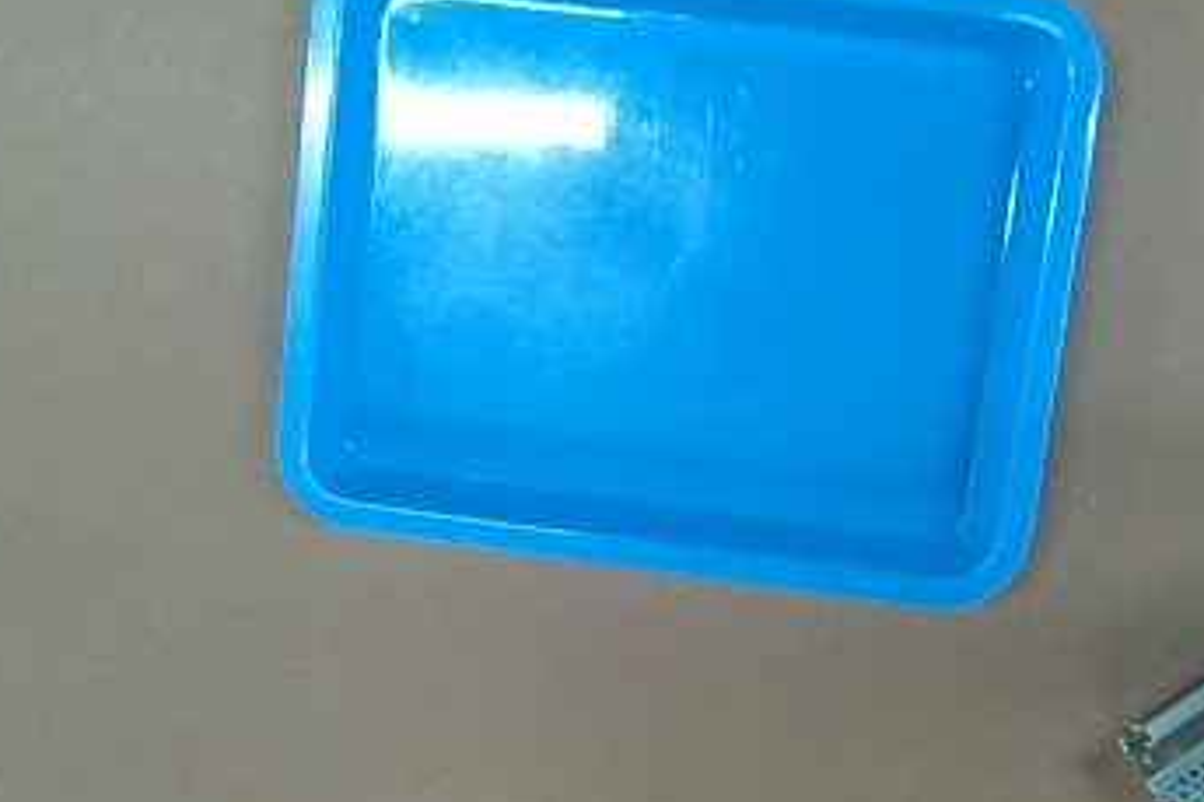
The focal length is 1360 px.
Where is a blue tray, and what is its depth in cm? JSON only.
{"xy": [687, 243], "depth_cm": 60.5}
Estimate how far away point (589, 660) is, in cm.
63.3
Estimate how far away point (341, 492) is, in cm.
60.2
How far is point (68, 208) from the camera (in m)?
0.616
